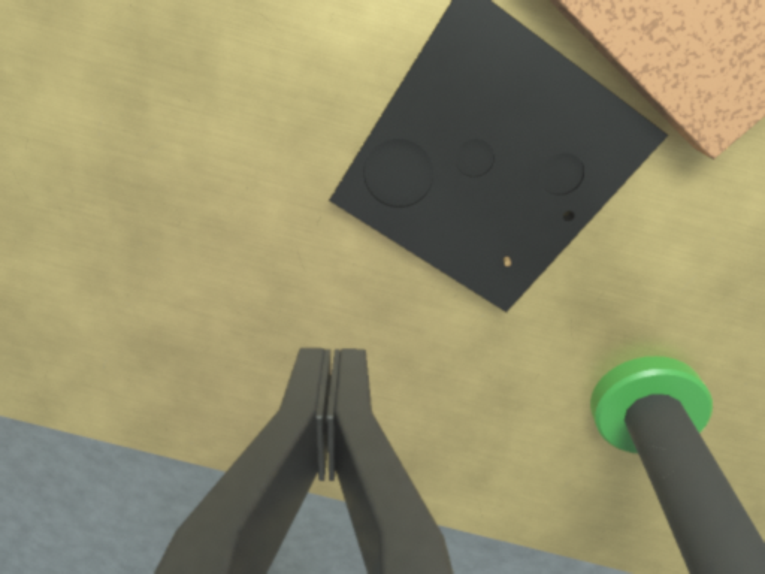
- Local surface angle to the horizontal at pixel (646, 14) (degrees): 0°
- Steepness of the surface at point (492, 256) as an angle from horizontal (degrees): 0°
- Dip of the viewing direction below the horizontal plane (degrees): 61°
